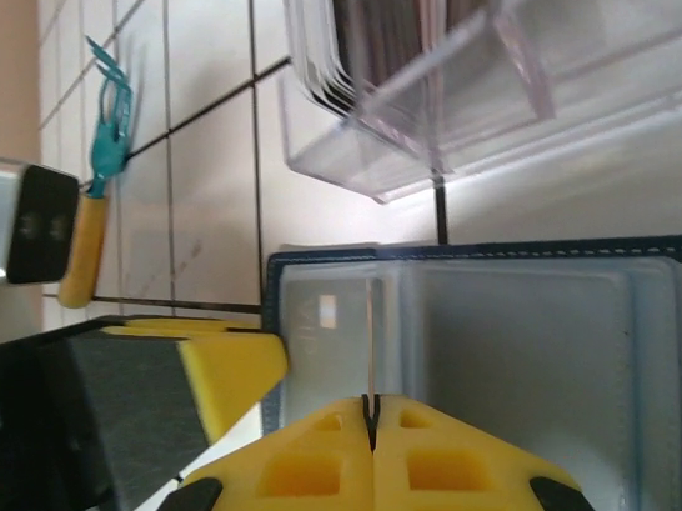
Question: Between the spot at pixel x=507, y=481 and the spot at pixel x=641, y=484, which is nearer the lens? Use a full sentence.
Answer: Comparing how far the spot at pixel x=641, y=484 and the spot at pixel x=507, y=481 are from the camera, the nearer is the spot at pixel x=507, y=481.

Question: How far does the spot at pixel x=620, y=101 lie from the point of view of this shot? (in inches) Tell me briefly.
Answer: The depth of the spot at pixel x=620, y=101 is 3.9 in.

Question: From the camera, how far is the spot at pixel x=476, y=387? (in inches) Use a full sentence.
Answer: The camera depth at the spot at pixel x=476, y=387 is 5.1 in.

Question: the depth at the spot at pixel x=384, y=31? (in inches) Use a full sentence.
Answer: From where the picture was taken, the spot at pixel x=384, y=31 is about 3.7 in away.

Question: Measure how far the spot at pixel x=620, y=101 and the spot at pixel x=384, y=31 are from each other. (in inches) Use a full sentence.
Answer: The distance separating the spot at pixel x=620, y=101 and the spot at pixel x=384, y=31 is roughly 2.0 in.

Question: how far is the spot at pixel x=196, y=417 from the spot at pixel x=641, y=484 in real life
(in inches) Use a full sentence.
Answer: Going straight from the spot at pixel x=641, y=484 to the spot at pixel x=196, y=417 covers 4.9 in.

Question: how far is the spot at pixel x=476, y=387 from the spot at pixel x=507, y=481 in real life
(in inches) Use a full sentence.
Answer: The distance from the spot at pixel x=507, y=481 to the spot at pixel x=476, y=387 is 2.7 in.

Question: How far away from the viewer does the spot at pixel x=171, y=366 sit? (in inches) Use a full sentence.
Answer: The range from the camera to the spot at pixel x=171, y=366 is 6.3 in.

